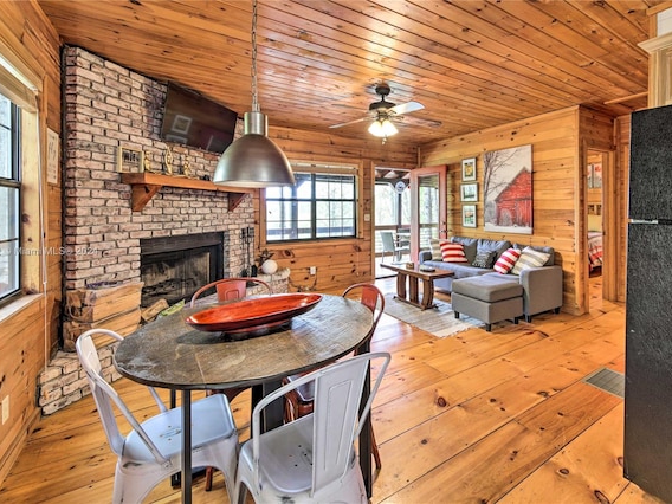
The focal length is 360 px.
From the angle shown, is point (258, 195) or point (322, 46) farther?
point (258, 195)

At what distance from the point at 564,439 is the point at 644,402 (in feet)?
1.88

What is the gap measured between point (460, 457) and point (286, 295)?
1295 millimetres

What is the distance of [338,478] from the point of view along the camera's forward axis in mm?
1188

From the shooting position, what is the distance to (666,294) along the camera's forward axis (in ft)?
5.22

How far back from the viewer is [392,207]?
10.5 metres

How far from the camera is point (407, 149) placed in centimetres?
663

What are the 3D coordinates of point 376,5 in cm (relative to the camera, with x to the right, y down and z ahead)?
(25, -150, 220)

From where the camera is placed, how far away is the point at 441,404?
2474 millimetres

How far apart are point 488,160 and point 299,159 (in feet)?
9.34

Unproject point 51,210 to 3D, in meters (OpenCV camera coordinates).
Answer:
(-1.96, -0.29, 2.41)

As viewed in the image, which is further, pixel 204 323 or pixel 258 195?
pixel 258 195

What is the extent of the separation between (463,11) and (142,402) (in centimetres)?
334

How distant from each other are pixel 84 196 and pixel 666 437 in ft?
12.1

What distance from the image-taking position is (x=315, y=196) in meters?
5.91

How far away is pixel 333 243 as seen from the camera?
19.6 feet

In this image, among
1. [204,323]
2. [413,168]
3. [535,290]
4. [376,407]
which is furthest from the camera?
[413,168]

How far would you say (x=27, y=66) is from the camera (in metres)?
1.95

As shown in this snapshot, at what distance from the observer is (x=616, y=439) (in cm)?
211

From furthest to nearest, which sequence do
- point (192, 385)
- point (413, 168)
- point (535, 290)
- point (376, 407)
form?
point (413, 168), point (535, 290), point (376, 407), point (192, 385)

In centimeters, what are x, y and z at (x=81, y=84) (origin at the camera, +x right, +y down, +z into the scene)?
(-189, -124, 261)

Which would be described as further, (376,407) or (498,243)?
(498,243)

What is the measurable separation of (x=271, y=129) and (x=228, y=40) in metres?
2.55
